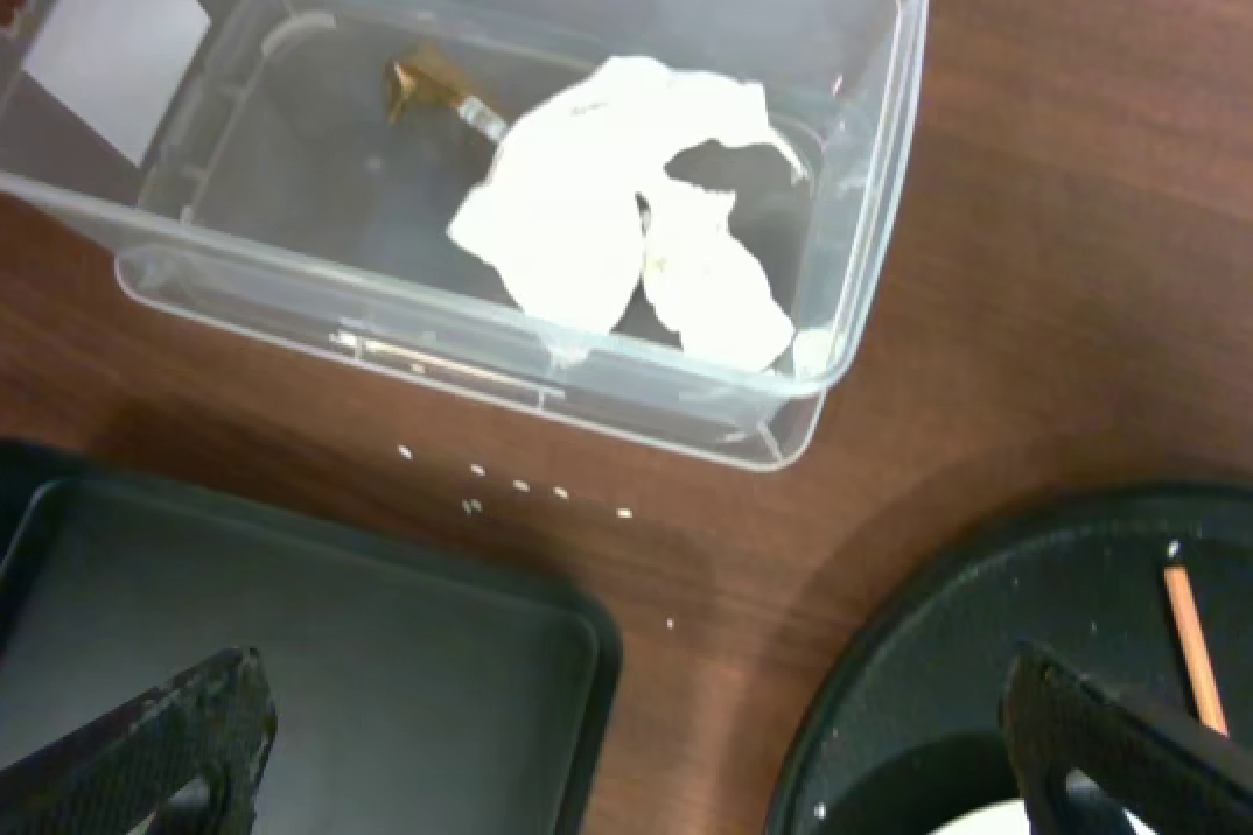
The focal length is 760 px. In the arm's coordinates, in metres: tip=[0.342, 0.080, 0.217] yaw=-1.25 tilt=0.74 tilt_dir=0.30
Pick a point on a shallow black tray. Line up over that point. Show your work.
Shallow black tray: pixel (85, 574)
Spot straight below the gripper: (630, 651)
Offset right in the image ≈ -0.229 m
Offset up in the image ≈ 0.028 m
Image right, in the arm's axes = (cos(yaw), sin(yaw)) = (cos(-1.25), sin(-1.25)) = (0.315, -0.949)
Image up, in the arm's axes = (-sin(yaw), cos(yaw)) = (0.949, 0.315)
Move = offset right * image right + offset up * image up = -0.229 * (0.315, -0.949) + 0.028 * (0.949, 0.315) = (-0.046, 0.226) m
Target = tip + move = (0.342, 0.080) + (-0.046, 0.226) = (0.296, 0.306) m
Length of the move = sqrt((-0.046)^2 + 0.226^2) = 0.231 m
Already lined up (within 0.02 m)? 0.231 >= 0.02, so no
